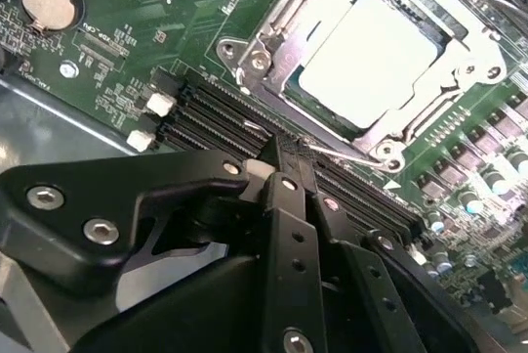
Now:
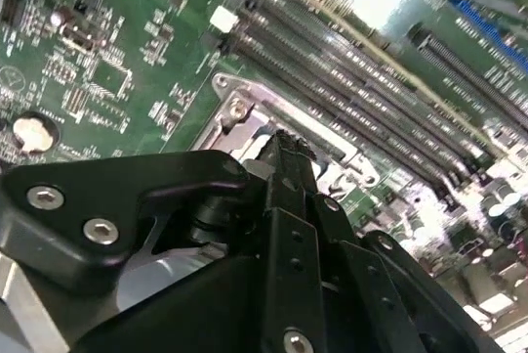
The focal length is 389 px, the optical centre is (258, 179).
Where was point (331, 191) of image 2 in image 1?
[442, 90]
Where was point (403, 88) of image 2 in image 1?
out of view
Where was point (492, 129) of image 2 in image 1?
out of view
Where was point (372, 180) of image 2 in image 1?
[497, 73]
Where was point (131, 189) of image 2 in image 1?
on the gripper
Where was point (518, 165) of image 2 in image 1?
out of view
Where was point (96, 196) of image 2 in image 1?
on the gripper
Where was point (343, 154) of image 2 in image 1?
[464, 33]
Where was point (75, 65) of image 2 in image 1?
out of view
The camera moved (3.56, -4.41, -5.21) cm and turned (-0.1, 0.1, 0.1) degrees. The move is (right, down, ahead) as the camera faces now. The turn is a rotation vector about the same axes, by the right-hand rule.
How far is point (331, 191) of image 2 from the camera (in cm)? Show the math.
Match in image 1: (442, 90)
Lens distortion: small
With the camera's turn undone = (442, 90) rotated by (0.1, -0.1, -0.1) degrees = (441, 89)
Disparity in x = 441 - 331 = 110 px
Pixels from centre = 441 - 258 = 183 px
Depth = (focal length · move right - pixels from centre · move ahead) / disparity = (389 · 3.56 - 183 · (-5.21)) / 110 = (1384.84 - (-953.43)) / 110 = 2338.27 / 110 = 21.3 cm
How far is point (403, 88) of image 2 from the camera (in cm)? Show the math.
Match in image 1: out of view, so can't triangulate
Estimated depth ≈ 17.7 cm
